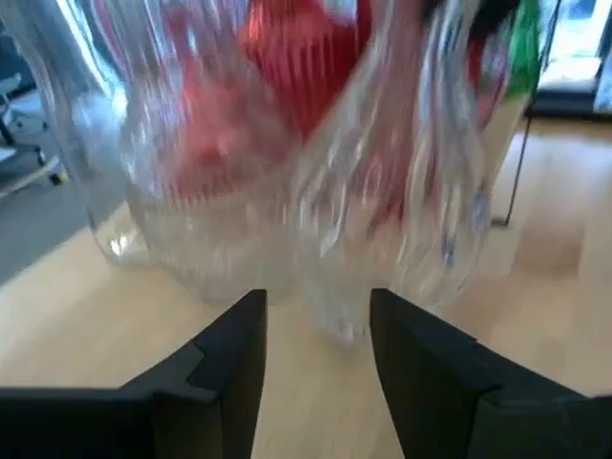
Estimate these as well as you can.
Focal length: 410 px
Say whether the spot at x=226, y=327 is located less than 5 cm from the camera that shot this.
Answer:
no
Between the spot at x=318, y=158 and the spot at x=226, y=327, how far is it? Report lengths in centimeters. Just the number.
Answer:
6
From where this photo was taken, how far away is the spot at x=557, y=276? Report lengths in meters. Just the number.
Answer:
0.35
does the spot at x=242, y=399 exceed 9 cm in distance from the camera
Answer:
no
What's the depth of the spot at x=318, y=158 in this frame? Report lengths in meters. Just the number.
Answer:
0.11
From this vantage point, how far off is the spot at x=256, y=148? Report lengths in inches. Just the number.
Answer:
5
